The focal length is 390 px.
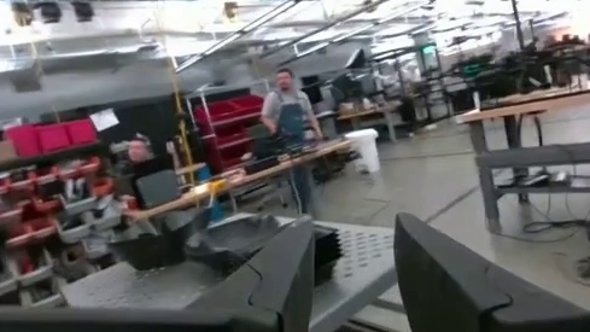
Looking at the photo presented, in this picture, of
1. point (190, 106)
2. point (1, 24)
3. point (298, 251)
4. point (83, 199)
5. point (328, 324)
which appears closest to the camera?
point (298, 251)

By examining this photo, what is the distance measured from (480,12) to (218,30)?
3.438 meters

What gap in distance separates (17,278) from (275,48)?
4.335 m

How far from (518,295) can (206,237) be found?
1.123 ft

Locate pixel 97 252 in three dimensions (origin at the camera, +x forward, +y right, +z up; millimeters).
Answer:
(2132, -1056, -465)

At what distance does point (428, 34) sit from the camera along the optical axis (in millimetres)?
5405

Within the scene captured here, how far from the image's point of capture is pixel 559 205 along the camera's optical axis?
251.2 cm

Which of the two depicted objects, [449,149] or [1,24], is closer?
[1,24]

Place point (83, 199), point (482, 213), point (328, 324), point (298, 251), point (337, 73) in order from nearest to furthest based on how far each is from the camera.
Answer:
point (298, 251)
point (328, 324)
point (83, 199)
point (482, 213)
point (337, 73)

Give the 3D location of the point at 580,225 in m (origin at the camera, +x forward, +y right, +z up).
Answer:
(2.301, 1.760, -0.364)

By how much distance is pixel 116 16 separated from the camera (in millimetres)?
4471

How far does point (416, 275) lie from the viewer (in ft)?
0.281

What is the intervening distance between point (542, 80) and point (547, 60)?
1.003 feet

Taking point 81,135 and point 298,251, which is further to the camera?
point 81,135

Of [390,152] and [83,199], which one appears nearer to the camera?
[83,199]

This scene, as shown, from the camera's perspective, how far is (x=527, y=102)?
217.7 centimetres

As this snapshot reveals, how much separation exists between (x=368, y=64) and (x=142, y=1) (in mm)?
3019

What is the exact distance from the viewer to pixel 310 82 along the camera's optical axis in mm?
5553

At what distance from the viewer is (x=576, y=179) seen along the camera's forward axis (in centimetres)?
227.3

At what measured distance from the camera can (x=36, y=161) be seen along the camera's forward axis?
2.031m

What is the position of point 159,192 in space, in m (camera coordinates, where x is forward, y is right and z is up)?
(2.341, -0.794, -0.157)

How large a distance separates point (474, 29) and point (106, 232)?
4.956 m

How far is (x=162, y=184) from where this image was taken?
2357 mm
